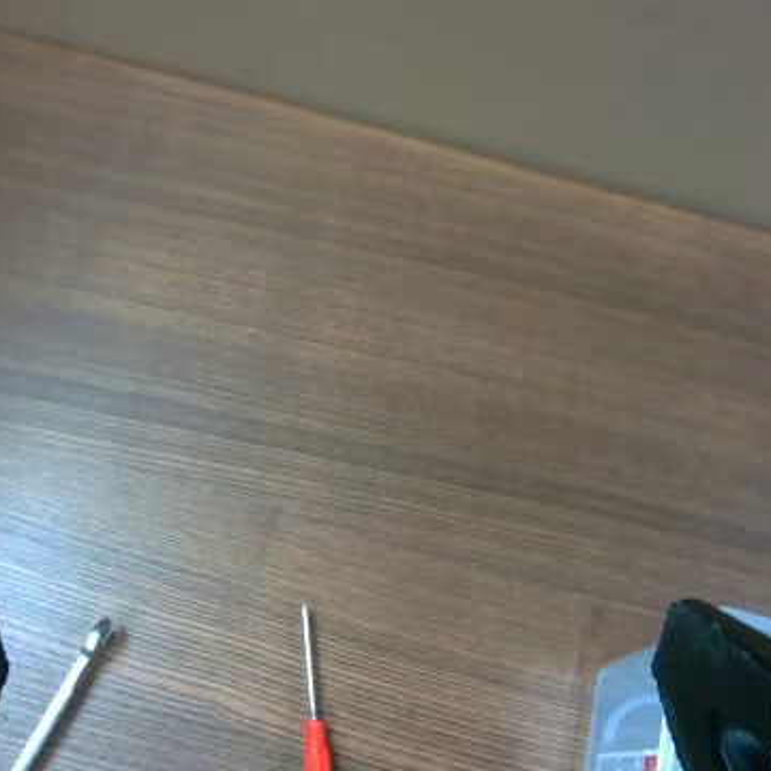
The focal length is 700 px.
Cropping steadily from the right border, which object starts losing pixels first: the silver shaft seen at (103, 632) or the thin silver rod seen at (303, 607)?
the thin silver rod
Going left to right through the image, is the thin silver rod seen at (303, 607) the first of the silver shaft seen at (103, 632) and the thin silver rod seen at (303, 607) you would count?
no
